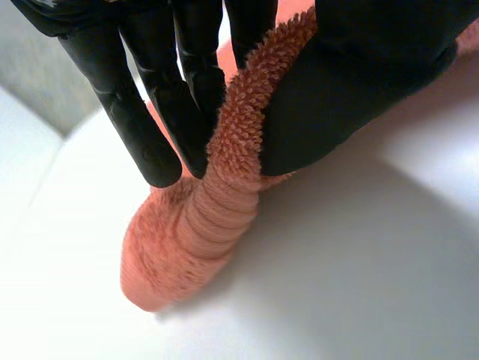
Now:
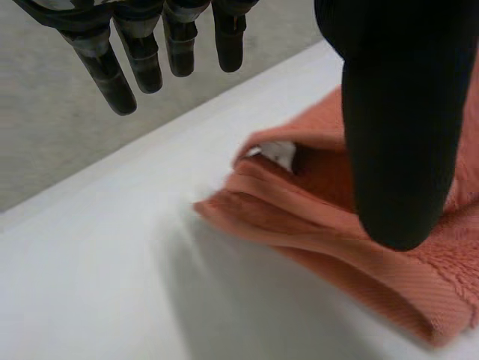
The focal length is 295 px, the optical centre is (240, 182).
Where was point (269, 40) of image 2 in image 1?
out of view
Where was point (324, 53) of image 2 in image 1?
out of view
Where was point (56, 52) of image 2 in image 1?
out of view
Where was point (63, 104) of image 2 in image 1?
out of view
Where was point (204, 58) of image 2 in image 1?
out of view
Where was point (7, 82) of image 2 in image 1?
out of view
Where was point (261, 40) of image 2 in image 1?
out of view
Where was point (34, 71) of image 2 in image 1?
out of view
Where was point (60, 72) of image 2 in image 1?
out of view
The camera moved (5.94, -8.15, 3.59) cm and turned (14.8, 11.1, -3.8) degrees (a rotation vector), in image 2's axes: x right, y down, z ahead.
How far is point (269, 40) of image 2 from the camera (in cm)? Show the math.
In image 1: out of view, so can't triangulate
Depth by eye ≈ 70.9 cm
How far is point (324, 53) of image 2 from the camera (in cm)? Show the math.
In image 1: out of view, so can't triangulate
Depth by eye ≈ 69.8 cm
